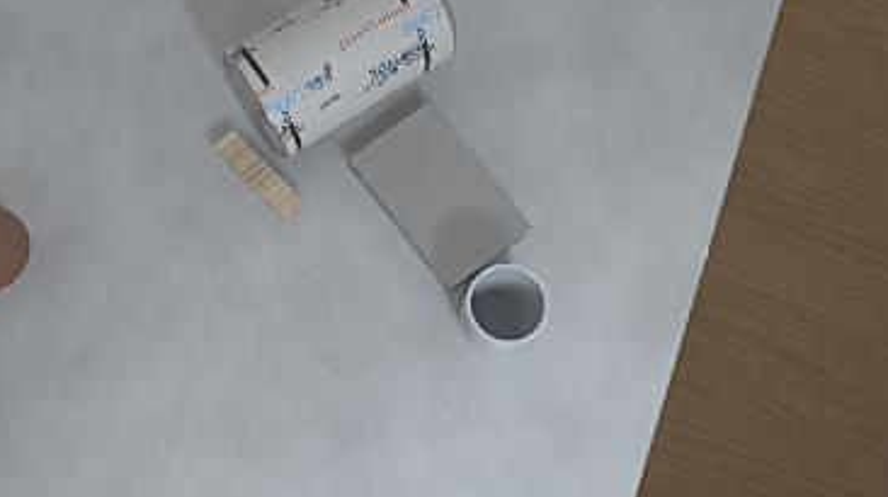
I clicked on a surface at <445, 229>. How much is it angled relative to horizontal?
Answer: 0°
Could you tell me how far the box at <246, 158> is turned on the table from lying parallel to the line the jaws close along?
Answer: 47°
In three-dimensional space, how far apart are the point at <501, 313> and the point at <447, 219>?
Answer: 6.2 cm
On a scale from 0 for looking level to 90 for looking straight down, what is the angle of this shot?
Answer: 75°
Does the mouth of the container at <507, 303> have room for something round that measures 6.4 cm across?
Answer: No
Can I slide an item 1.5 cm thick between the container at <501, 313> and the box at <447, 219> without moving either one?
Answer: No
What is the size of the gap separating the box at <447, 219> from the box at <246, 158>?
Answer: 3.4 cm
